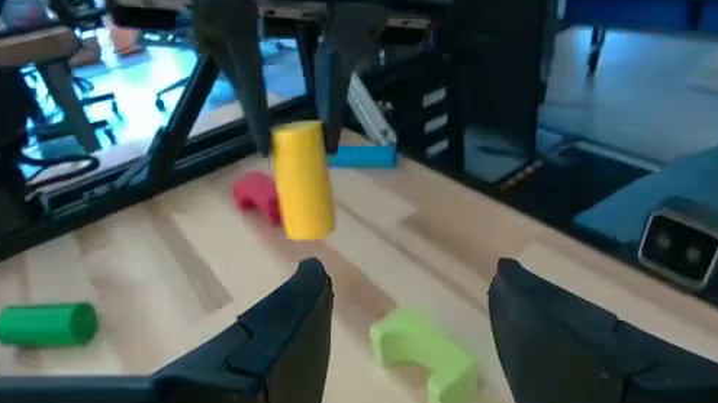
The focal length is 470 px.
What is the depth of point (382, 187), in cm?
46.3
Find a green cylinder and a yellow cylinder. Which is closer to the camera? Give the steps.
Green cylinder: at (52, 323), depth ≈ 32.5 cm
Yellow cylinder: at (298, 147), depth ≈ 23.9 cm
Compare the depths: 23.9 < 32.5
Closer: yellow cylinder
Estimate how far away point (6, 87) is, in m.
0.416
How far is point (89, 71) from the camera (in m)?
3.614
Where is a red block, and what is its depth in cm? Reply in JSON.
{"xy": [253, 186], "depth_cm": 43.9}
